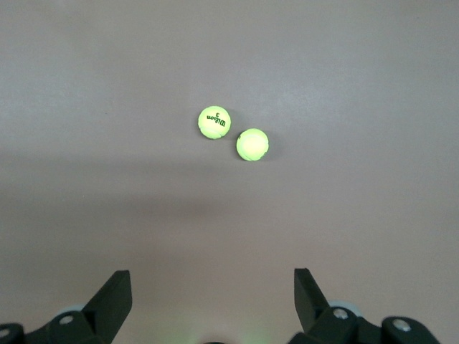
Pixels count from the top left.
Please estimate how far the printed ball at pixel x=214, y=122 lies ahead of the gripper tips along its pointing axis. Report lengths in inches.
16
